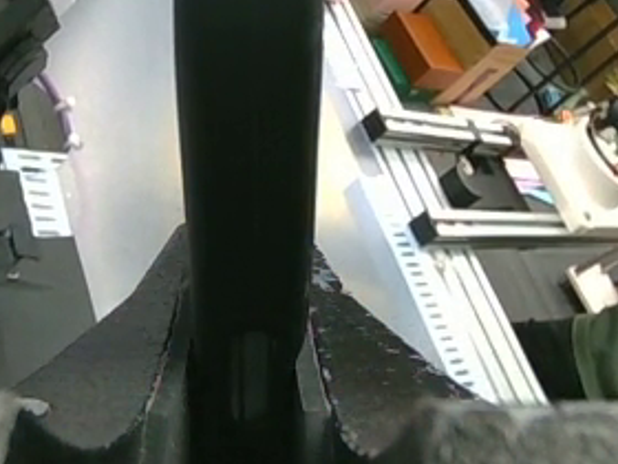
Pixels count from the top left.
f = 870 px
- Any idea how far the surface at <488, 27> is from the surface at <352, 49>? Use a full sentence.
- Measured point to point, the surface at <488, 27> and the surface at <352, 49> are 188.5 centimetres apart.
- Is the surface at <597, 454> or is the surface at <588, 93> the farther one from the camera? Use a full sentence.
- Of the surface at <597, 454> and the surface at <588, 93>, the more distant from the viewpoint is the surface at <588, 93>.
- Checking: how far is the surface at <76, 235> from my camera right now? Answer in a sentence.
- The distance from the camera to the surface at <76, 235> comes out to 60.6 centimetres.
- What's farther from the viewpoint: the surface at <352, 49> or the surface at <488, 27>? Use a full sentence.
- Measured from the camera, the farther of the surface at <352, 49> and the surface at <488, 27> is the surface at <488, 27>.
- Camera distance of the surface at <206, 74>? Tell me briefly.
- The depth at the surface at <206, 74> is 7.3 centimetres.
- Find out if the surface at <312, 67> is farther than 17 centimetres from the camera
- No.
